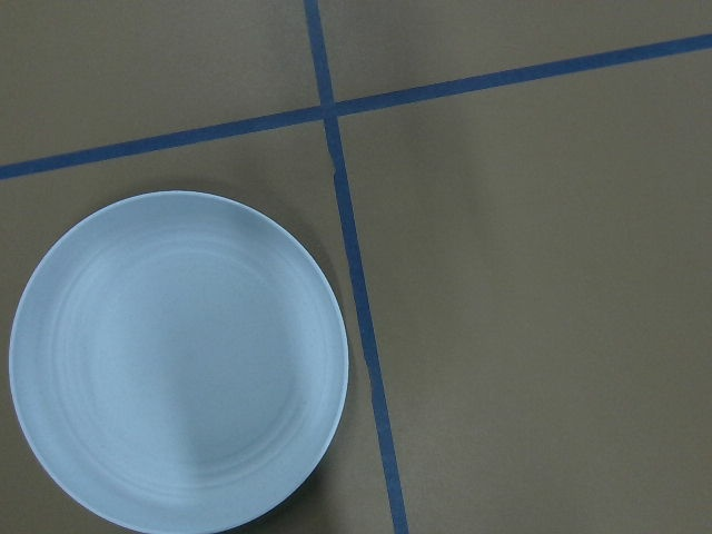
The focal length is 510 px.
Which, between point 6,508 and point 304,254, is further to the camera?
point 6,508

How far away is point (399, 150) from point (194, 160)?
14.9 cm

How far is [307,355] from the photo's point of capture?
0.36m

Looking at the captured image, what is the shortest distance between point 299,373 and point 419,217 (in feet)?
0.46

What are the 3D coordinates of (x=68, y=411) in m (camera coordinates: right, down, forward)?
(-0.202, 0.102, 0.359)

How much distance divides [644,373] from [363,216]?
227 millimetres

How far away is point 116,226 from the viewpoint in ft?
1.16

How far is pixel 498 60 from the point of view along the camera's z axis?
36.5 centimetres

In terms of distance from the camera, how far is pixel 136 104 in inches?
14.67

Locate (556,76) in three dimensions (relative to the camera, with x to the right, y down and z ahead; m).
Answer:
(0.141, -0.134, 0.364)

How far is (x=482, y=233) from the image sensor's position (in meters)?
0.36

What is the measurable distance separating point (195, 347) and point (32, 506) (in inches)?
6.71

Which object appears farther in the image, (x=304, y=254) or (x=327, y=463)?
(x=327, y=463)

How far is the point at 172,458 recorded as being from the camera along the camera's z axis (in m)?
0.36

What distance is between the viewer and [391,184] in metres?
0.37

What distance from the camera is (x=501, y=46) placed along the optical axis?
36.6 centimetres

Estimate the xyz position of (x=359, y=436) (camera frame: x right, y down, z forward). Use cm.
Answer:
(0.2, 12.2, 36.8)

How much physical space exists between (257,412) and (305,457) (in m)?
0.05

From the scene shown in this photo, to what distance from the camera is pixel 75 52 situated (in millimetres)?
374

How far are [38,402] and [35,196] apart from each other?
0.15 m
